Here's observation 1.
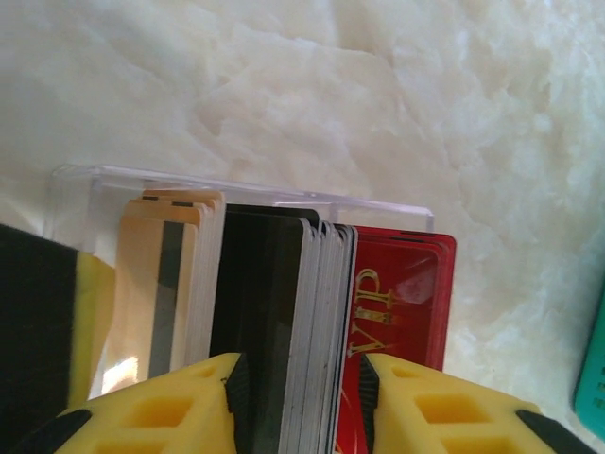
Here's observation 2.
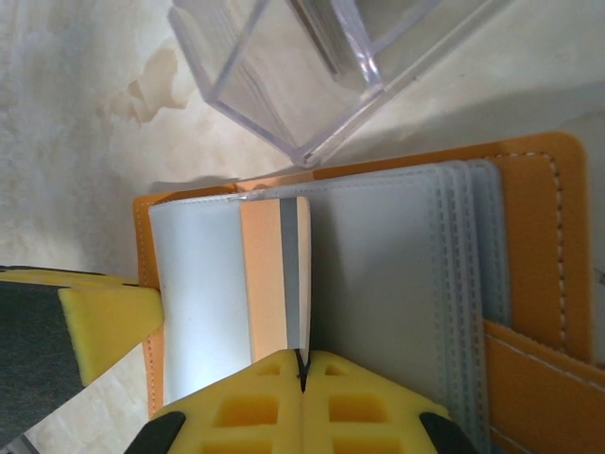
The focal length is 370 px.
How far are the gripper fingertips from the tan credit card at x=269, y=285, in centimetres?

2.7 centimetres

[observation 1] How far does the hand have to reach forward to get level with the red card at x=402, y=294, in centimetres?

2.1 centimetres

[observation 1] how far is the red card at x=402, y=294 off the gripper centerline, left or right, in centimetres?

2.9 centimetres to the right

